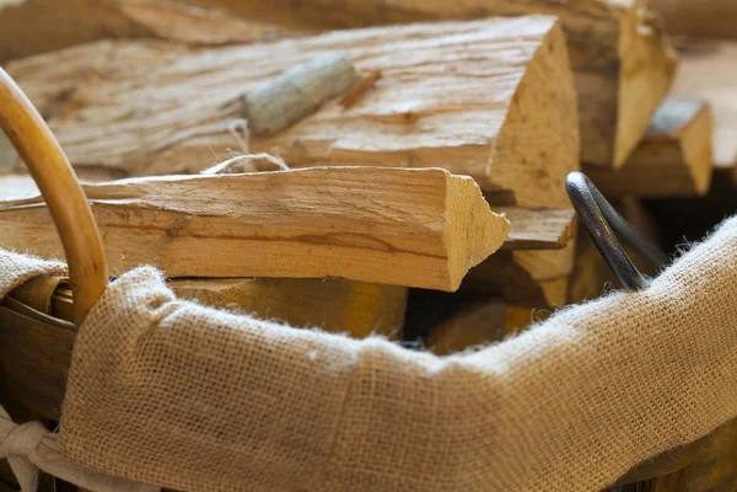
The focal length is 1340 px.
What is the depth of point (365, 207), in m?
0.57
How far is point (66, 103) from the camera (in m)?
0.85
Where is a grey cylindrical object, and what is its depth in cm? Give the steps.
Location: (297, 92)
Opposite edges: (247, 118), (350, 64)
Apparent size = sqrt((350 - 247)**2 + (118 - 64)**2) = 116 px
Real size ~ 6.4 cm
Distance = focal length * real size / apparent size = 1340 * 6.4 / 116 = 73.9 cm
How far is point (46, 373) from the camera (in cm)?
52.6
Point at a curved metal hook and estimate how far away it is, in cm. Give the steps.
Location: (606, 230)
Opposite edges: (568, 175), (649, 283)
Apparent size = sqrt((649 - 568)**2 + (283 - 175)**2) = 135 px
Real size ~ 5.5 cm
Distance = focal length * real size / apparent size = 1340 * 5.5 / 135 = 54.6 cm
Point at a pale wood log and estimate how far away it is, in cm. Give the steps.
Location: (389, 126)
Opposite edges: (31, 96), (571, 106)
Apparent size = sqrt((571 - 31)**2 + (106 - 96)**2) = 540 px
Real size ~ 29.5 cm
Distance = focal length * real size / apparent size = 1340 * 29.5 / 540 = 73.2 cm
